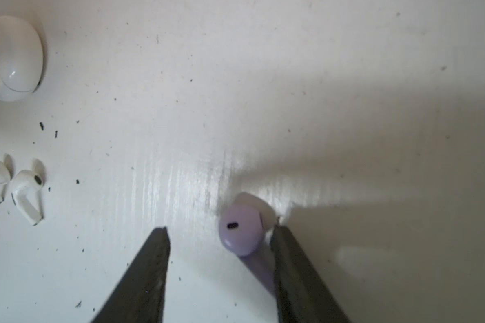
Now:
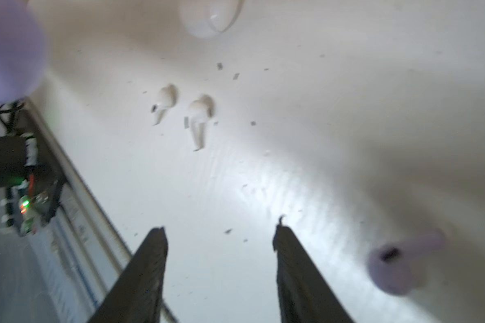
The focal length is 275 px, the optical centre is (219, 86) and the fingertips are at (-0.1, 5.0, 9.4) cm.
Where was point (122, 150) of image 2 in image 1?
out of view
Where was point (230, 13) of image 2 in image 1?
[36, 68]
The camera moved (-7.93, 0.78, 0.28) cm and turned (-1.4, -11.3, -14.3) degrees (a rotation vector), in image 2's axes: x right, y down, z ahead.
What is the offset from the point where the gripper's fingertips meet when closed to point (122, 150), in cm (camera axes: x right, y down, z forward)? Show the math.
Match in image 1: out of view, so can't triangulate
Depth by eye ~ 25.9 cm
Right of the camera ~ -9.2 cm
Down from the camera ~ 5.7 cm
Offset = (right, down, depth) - fingertips = (-9.2, 5.7, 25.9) - (-0.1, 5.0, 9.4) = (-9.1, 0.7, 16.5) cm
Would the fingertips close on that exact spot? no
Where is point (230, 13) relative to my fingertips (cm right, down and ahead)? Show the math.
Match in image 1: (36, 68)
Lens distortion: small
With the camera's turn undone = (36, 68) rotated by (1.4, 11.3, 14.3) degrees = (115, 29)
Disparity in x = 115 - 230 = -115 px
Pixels from centre = 115 - 219 = -104 px
Depth = (focal length * move right - pixels from centre * move ahead) / disparity = (275 * (-7.93) - (-104) * 0.28) / (-115) = (-2180.75 - (-29.12)) / (-115) = -2151.63 / (-115) = 18.7 cm
Right of the camera ~ 0.8 cm
Down from the camera ~ -4.6 cm
Offset = (right, down, depth) - fingertips = (0.8, -4.6, 18.7) - (-0.1, 5.0, 9.4) = (0.9, -9.6, 9.3) cm
Would the fingertips close on that exact spot? no
